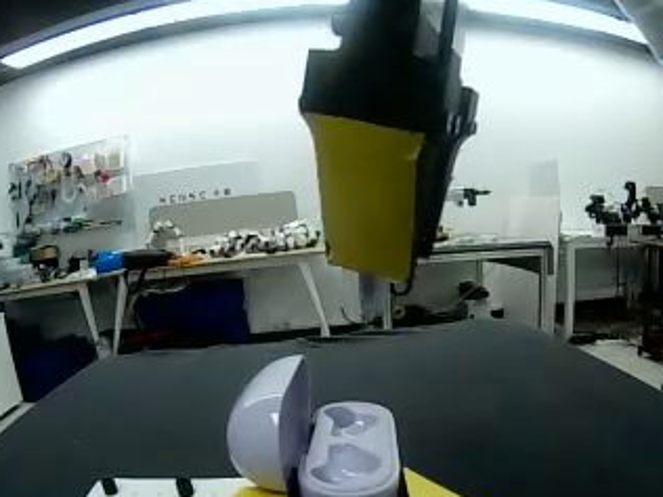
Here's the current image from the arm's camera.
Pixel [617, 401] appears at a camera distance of 34 centimetres.
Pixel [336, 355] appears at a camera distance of 56 centimetres.
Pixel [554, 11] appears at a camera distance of 271 centimetres.
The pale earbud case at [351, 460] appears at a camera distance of 10 centimetres.
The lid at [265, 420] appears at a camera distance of 10 centimetres.
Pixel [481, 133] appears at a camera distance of 310 centimetres.
